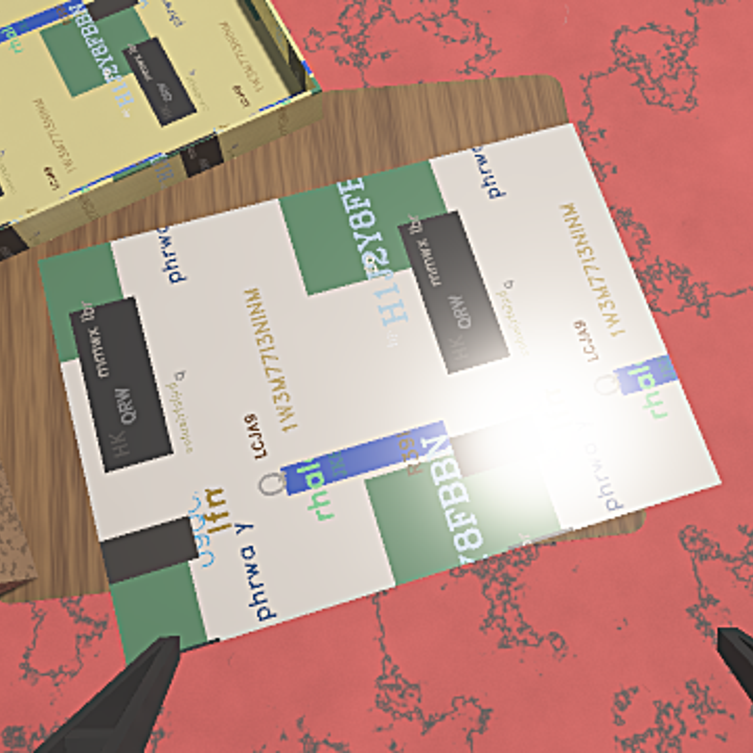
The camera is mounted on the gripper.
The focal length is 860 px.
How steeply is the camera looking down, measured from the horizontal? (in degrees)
About 74 degrees
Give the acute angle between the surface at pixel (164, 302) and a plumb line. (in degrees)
About 90 degrees
